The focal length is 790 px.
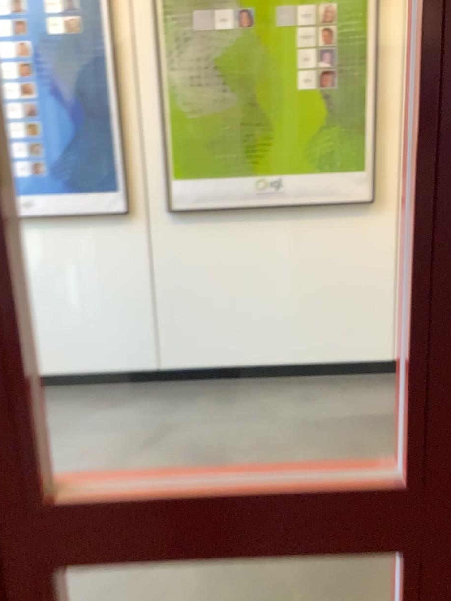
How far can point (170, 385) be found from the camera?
3734 millimetres

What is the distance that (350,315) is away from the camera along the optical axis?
145 inches

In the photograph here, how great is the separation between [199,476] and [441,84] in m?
0.50

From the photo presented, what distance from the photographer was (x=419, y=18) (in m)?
0.73

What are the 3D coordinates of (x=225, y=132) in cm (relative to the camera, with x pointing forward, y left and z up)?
(336, 0, 71)

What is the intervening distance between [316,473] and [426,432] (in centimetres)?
15

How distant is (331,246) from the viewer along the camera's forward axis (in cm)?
355

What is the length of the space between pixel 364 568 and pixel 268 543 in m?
1.73

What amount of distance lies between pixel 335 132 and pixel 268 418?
1258 millimetres

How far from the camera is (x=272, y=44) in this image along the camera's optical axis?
3266 mm

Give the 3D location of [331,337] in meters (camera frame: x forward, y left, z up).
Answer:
(3.72, -0.50, -0.17)

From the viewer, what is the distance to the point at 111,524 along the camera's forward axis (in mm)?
885

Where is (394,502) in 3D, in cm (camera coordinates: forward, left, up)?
(87, -19, -22)

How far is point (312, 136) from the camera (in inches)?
132

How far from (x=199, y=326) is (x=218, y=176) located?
73cm

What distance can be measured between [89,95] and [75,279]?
819 mm

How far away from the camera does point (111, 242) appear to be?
354 centimetres

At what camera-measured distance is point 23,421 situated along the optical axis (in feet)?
2.82
